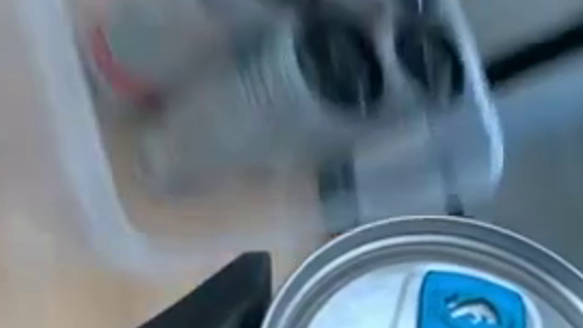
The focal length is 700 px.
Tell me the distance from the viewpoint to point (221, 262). Point (221, 262) sits about 0.441 metres away.
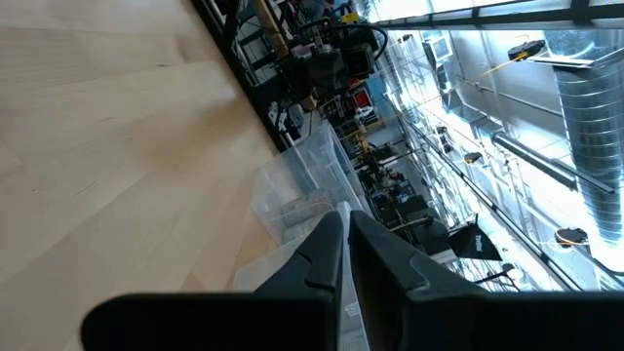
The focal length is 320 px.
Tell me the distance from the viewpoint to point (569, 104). Point (569, 104) sits about 2.497 metres away.
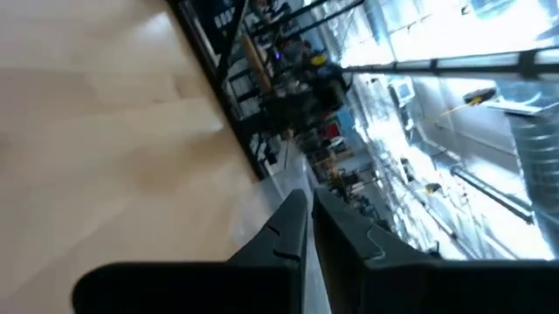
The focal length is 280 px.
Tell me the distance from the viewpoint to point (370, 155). Point (370, 155) sits about 4.943 metres away.
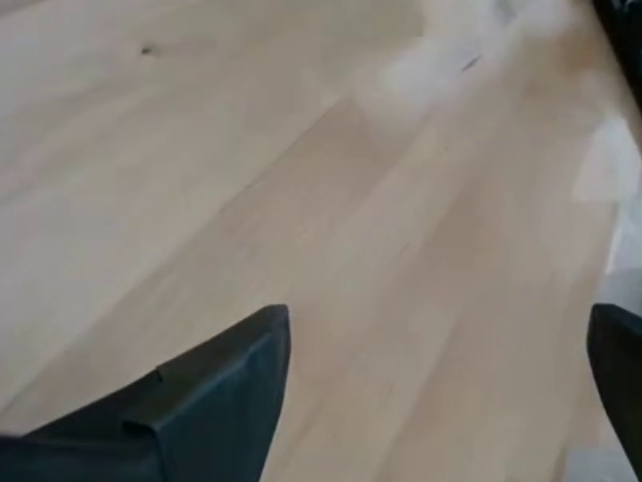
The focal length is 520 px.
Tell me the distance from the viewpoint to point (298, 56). Point (298, 56) sits about 0.265 metres away.
